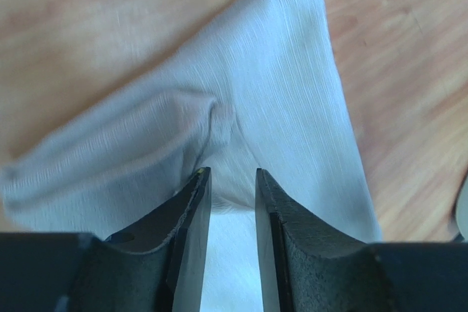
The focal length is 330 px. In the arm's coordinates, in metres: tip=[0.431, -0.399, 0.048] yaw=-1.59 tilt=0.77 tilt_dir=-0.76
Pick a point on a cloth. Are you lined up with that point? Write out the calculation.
Cloth: pixel (235, 110)
Where the gripper would land if lowered straight down: (212, 162)
Error right in the picture ≈ 0.014 m
Error up in the picture ≈ 0.025 m
Picture right, in the arm's axes = (cos(yaw), sin(yaw)) = (cos(-1.59), sin(-1.59)) = (-0.019, -1.000)
Picture up, in the arm's axes = (-sin(yaw), cos(yaw)) = (1.000, -0.019)
Move = error right * picture right + error up * picture up = 0.014 * (-0.019, -1.000) + 0.025 * (1.000, -0.019) = (0.025, -0.014) m
Goal = tip + move = (0.431, -0.399) + (0.025, -0.014) = (0.456, -0.413) m
Distance to move = sqrt(0.025^2 + (-0.014)^2) = 0.029 m
Lined up (within 0.02 m)? 0.029 >= 0.02, so no
